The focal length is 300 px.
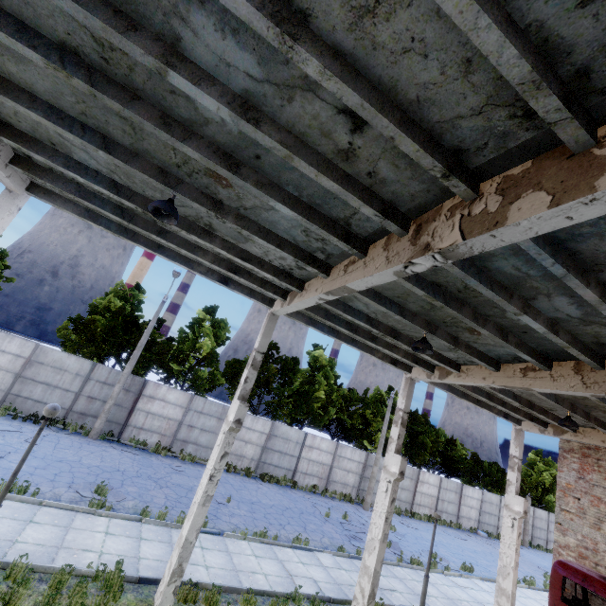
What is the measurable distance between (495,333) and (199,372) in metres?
22.0

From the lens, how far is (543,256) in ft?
13.9

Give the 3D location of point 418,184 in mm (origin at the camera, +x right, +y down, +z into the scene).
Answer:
(1579, -1618, 4125)

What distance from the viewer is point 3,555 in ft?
22.9

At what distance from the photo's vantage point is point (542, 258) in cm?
429

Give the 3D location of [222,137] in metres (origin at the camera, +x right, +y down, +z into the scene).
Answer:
(-1.16, -2.40, 4.40)

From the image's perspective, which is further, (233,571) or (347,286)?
(233,571)

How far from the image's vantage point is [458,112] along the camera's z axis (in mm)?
3121

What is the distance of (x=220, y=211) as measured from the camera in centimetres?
574

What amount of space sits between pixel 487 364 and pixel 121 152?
9.82 m

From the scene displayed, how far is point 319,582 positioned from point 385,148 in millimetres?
13548

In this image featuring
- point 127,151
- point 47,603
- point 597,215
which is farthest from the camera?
point 47,603

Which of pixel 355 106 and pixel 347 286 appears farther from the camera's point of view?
pixel 347 286

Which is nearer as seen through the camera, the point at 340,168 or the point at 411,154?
the point at 411,154

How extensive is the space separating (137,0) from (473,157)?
13.1 ft

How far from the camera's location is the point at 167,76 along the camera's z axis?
11.4 feet

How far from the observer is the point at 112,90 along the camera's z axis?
402 cm

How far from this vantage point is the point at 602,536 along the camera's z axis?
428 inches

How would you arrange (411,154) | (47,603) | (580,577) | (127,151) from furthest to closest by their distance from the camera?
1. (580,577)
2. (47,603)
3. (127,151)
4. (411,154)

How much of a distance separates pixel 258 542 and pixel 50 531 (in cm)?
697

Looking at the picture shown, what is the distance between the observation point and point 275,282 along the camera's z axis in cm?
836

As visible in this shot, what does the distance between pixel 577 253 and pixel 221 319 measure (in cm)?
2330

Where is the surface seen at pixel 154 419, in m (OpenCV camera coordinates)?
(-9.33, 7.36, 19.08)
